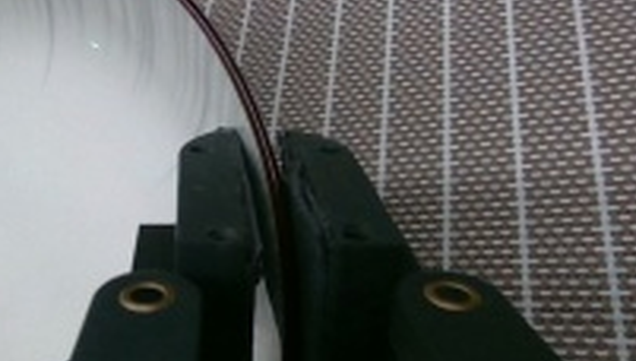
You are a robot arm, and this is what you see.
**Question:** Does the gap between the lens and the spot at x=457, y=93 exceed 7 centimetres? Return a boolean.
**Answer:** True

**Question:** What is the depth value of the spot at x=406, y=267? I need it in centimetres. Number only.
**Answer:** 7.7

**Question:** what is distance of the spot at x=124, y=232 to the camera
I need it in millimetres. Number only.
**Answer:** 136

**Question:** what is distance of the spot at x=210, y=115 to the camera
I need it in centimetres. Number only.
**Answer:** 11.7

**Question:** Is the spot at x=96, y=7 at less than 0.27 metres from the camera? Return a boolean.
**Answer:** True

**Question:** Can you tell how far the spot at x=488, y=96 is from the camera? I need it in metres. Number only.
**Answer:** 0.145

